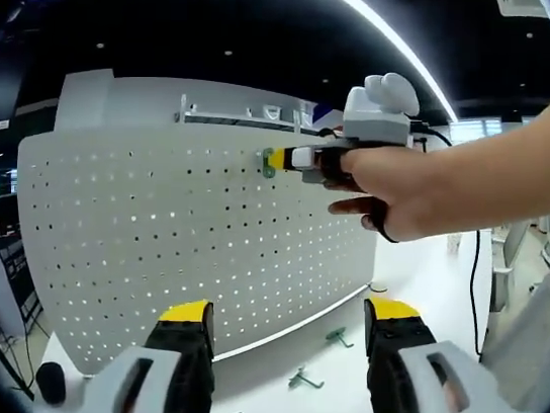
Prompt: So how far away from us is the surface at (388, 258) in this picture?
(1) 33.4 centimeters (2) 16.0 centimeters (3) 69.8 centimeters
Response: (3) 69.8 centimeters

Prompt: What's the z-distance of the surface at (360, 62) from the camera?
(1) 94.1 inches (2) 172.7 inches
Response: (1) 94.1 inches

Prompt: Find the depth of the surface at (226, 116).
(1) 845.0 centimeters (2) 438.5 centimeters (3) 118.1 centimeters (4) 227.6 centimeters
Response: (4) 227.6 centimeters

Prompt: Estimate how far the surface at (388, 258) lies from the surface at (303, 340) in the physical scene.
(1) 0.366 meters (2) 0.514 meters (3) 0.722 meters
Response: (2) 0.514 meters

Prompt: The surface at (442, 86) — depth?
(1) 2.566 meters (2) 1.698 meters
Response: (1) 2.566 meters

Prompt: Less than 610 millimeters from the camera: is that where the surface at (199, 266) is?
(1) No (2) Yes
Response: (2) Yes

